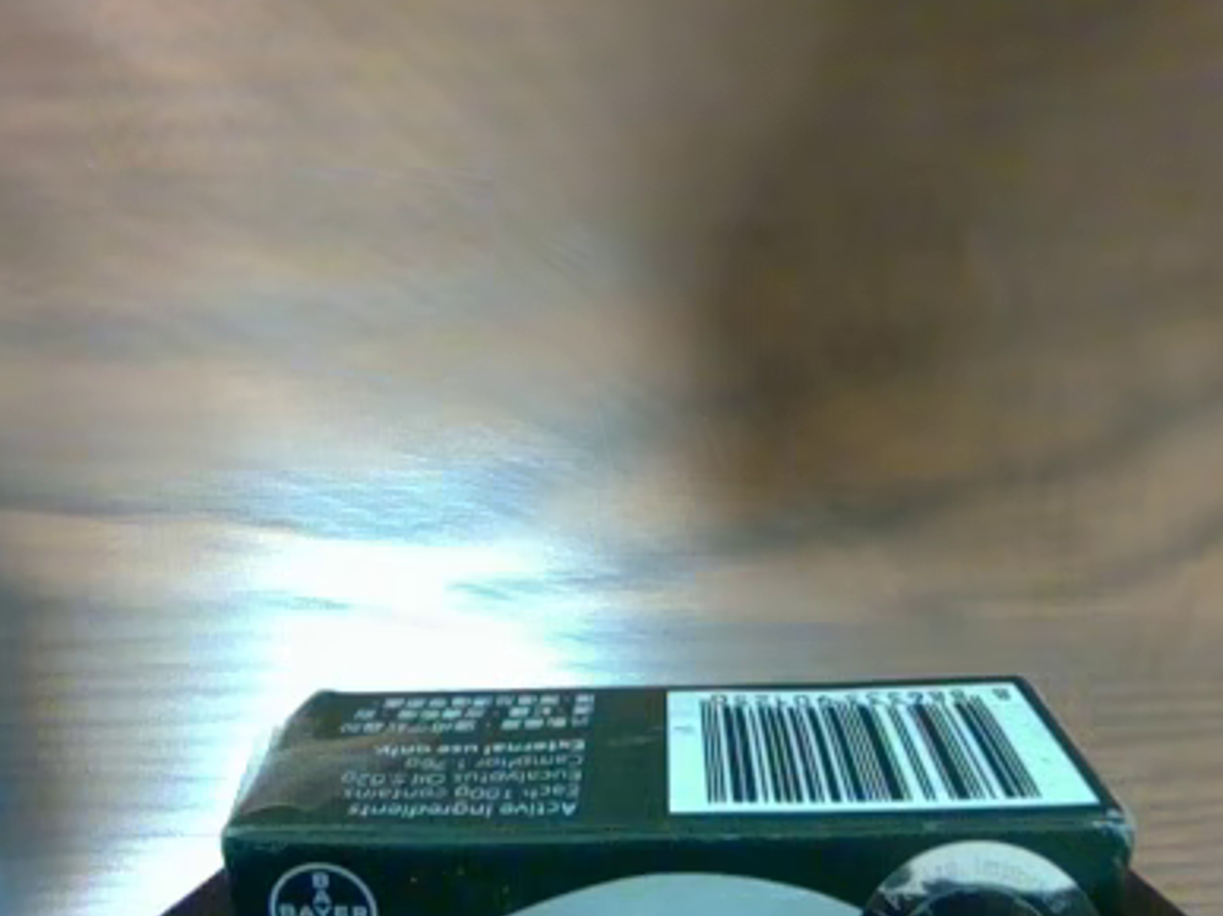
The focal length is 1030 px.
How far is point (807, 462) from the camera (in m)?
0.173
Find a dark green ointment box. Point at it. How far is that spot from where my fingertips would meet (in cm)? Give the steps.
Where the fingertips would meet: pixel (683, 906), depth ≈ 9.5 cm
Dark green ointment box: pixel (602, 892), depth ≈ 7.0 cm
Forward = object depth - fingertip depth = 7.0 - 9.5 = -2.5 cm
Right of the fingertips ≈ -0.6 cm
Down from the fingertips ≈ -1.0 cm
Straight-line distance = sqrt(forward^2 + right^2 + down^2) = sqrt((-2.5)^2 + (-0.6)^2 + (-1.0)^2) = 2.8 cm
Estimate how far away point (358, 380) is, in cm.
17.2
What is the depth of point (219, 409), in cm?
17.5
